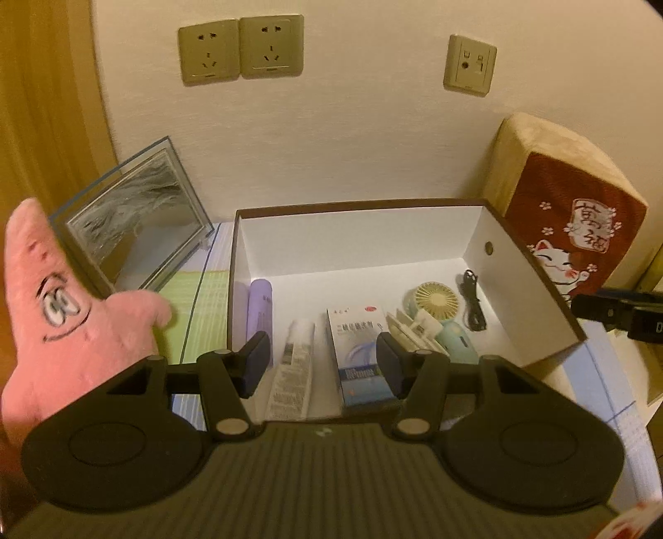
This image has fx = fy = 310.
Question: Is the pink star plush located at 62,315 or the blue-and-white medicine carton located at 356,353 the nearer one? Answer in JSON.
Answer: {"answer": "pink star plush"}

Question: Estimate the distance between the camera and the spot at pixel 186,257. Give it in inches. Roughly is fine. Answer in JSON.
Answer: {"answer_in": 18}

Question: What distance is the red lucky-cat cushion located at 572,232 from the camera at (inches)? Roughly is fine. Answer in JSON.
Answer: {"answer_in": 13}

